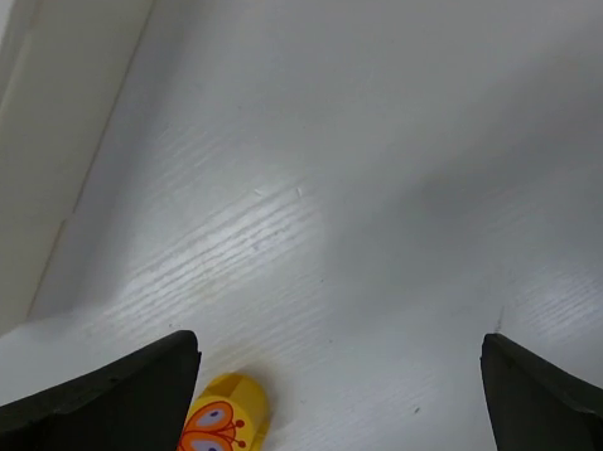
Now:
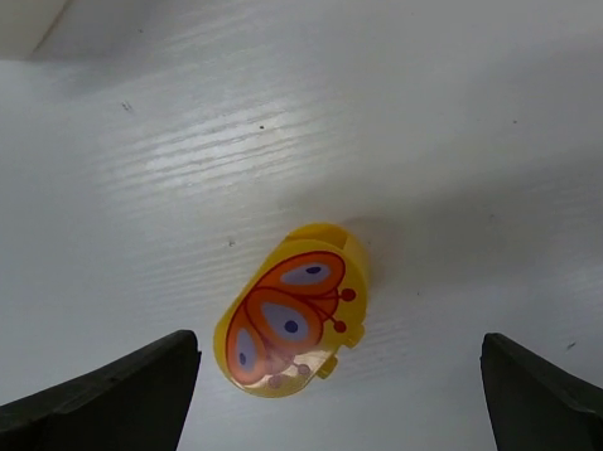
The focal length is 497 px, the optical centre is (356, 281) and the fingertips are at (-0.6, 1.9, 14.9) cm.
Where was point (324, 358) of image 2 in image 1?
out of view
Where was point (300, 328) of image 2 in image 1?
out of view
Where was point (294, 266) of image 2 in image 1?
[202, 414]
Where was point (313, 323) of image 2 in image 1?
[225, 445]
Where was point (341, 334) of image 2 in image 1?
[244, 448]
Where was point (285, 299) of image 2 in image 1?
[203, 435]
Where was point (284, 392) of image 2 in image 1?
out of view
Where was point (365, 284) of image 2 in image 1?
[249, 414]
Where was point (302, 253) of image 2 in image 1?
[204, 406]
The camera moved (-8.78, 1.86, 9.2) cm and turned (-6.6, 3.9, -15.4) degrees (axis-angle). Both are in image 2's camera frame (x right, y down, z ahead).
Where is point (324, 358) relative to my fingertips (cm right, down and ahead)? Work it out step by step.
In image 1: out of view, so can't triangulate
Depth by eye ~ 16.8 cm
Right of the camera = (x - centre x) * depth / focal length = (324 - 356) * 16.8 / 497 = -1.1 cm
Down from the camera = (y - centre y) * depth / focal length = (358 - 281) * 16.8 / 497 = 2.6 cm
Offset = (right, down, depth) - fingertips = (-1.1, 2.6, 16.8) - (-0.6, 1.9, 14.9) = (-0.5, 0.7, 1.9) cm
Between the fingers? no
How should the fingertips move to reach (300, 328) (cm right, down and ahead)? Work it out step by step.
In image 1: out of view, so can't triangulate
Depth by eye ~ 16.6 cm
Right of the camera = (x - centre x) * depth / focal length = (300 - 356) * 16.6 / 497 = -1.9 cm
Down from the camera = (y - centre y) * depth / focal length = (328 - 281) * 16.6 / 497 = 1.6 cm
Offset = (right, down, depth) - fingertips = (-1.9, 1.6, 16.6) - (-0.6, 1.9, 14.9) = (-1.3, -0.3, 1.7) cm
Between the fingers? maybe
